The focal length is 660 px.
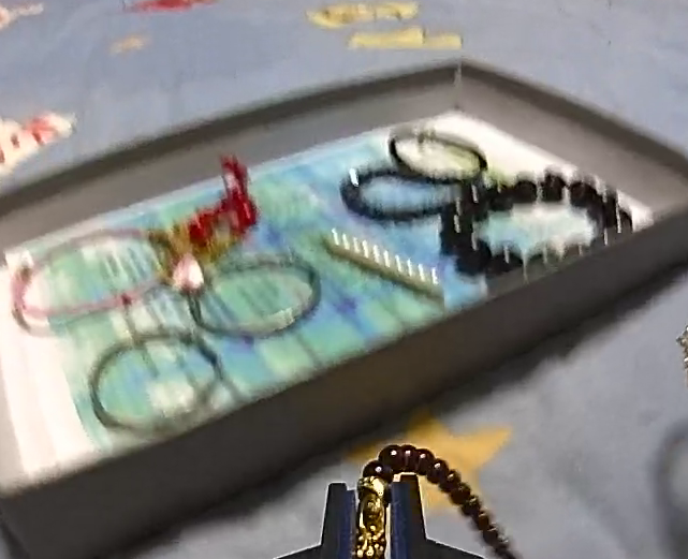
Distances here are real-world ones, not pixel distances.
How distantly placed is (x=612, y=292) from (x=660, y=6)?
72.4cm

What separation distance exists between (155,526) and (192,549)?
1.2 cm

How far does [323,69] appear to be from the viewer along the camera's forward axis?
490mm

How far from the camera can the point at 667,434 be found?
0.637 feet

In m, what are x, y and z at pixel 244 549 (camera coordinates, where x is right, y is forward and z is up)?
(-0.027, 0.162, -0.070)

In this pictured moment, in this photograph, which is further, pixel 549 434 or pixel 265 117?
pixel 265 117

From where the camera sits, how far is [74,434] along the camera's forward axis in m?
0.195

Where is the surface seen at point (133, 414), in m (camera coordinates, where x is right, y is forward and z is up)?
(-0.068, 0.201, -0.042)

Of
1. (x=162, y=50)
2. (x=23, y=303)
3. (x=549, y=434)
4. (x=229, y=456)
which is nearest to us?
(x=229, y=456)

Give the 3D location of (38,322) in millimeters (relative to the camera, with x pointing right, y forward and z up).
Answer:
(-123, 246, -15)

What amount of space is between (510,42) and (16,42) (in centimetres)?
54.2

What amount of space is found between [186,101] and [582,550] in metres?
0.386

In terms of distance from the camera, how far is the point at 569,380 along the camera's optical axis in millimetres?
209

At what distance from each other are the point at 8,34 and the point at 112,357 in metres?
0.676

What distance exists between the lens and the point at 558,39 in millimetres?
572

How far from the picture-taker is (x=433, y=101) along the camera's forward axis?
1.257 feet

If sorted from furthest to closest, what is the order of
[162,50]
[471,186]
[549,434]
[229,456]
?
[162,50] → [471,186] → [549,434] → [229,456]

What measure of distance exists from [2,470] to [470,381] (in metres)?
0.147

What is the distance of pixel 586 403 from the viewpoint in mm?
203

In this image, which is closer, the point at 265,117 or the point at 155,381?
the point at 155,381

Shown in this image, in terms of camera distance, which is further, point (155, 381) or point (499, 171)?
point (499, 171)

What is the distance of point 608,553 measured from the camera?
6.64 inches

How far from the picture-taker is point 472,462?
18.7 centimetres
